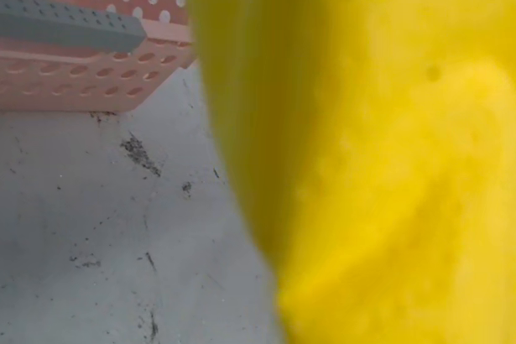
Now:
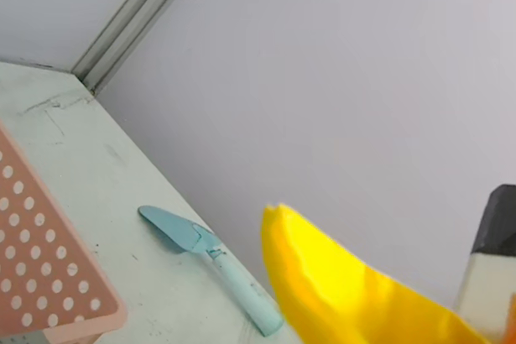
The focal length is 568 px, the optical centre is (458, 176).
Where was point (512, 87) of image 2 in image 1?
out of view
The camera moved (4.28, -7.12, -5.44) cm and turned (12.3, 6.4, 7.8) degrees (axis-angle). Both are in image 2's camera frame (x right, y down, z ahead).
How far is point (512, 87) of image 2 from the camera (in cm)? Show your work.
Match in image 1: out of view, so can't triangulate
Depth ≈ 73.5 cm
